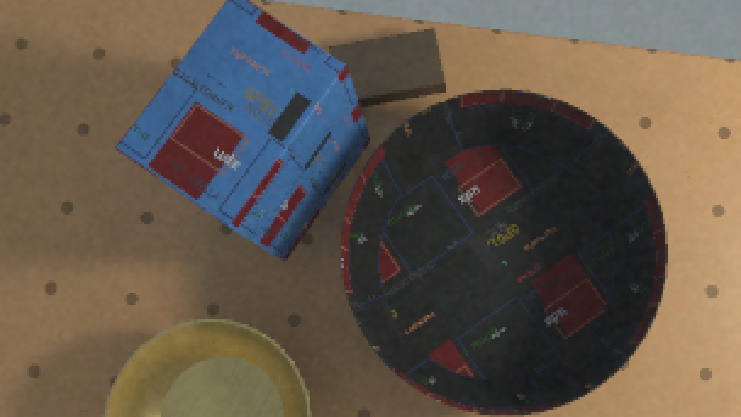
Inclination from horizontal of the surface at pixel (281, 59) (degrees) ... 0 deg
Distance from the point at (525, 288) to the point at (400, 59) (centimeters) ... 18.3 cm
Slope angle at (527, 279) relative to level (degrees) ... 0 deg
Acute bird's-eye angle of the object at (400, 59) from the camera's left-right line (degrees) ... 10 deg
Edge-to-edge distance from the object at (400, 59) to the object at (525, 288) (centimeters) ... 3.3 cm
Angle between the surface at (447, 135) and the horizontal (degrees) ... 71 deg
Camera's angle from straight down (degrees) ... 9 deg
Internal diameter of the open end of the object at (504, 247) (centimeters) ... 20.1 cm
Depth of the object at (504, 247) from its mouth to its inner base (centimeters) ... 8.2 cm
